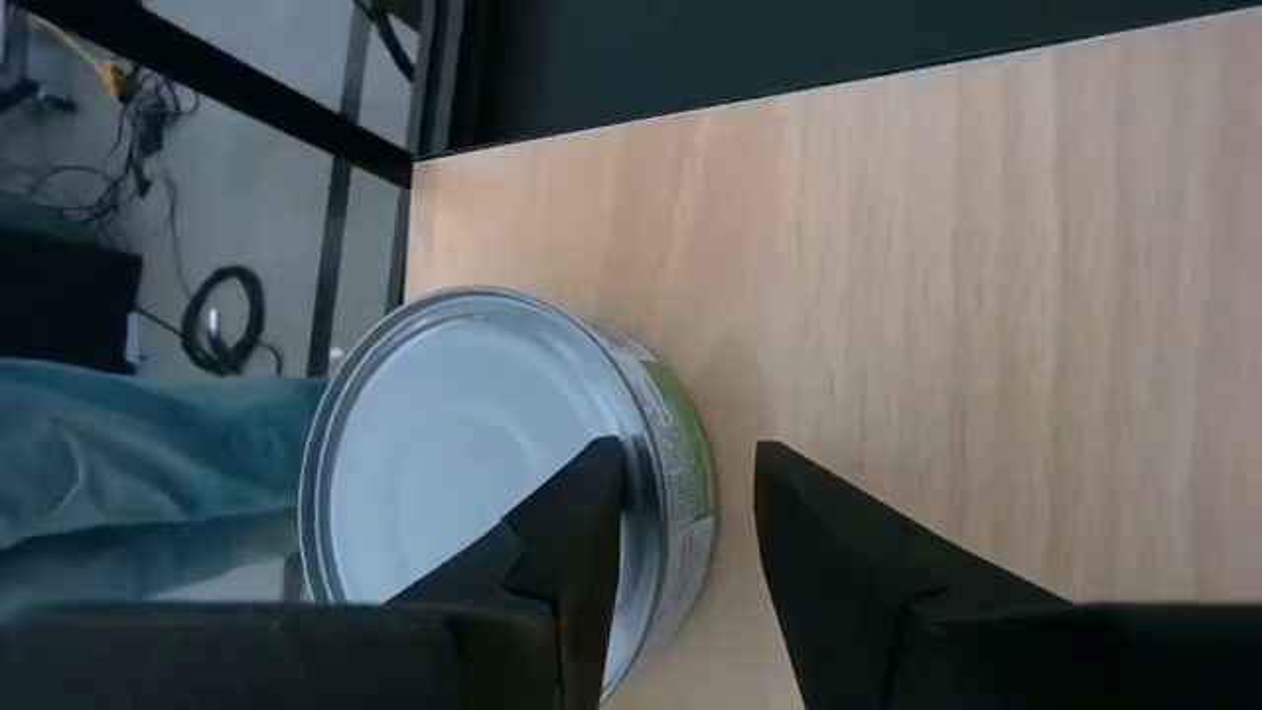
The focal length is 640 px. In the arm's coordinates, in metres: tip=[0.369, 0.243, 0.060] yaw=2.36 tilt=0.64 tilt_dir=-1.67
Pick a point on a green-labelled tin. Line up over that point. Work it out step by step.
Green-labelled tin: pixel (495, 484)
Where the gripper would land: (723, 470)
Offset right in the image ≈ -0.037 m
Offset up in the image ≈ -0.003 m
Image right, in the arm's axes = (cos(yaw), sin(yaw)) = (cos(2.36), sin(2.36)) = (-0.710, 0.704)
Image up, in the arm's axes = (-sin(yaw), cos(yaw)) = (-0.704, -0.710)
Move = offset right × image right + offset up × image up = -0.037 × (-0.710, 0.704) + (-0.003) × (-0.704, -0.710) = (0.028, -0.024) m
Goal = tip + move = (0.369, 0.243) + (0.028, -0.024) = (0.397, 0.219) m
Distance to move = √(0.028² + (-0.024)²) = 0.037 m
Already lined up (within 0.02 m)? 0.037 ≥ 0.02, so no
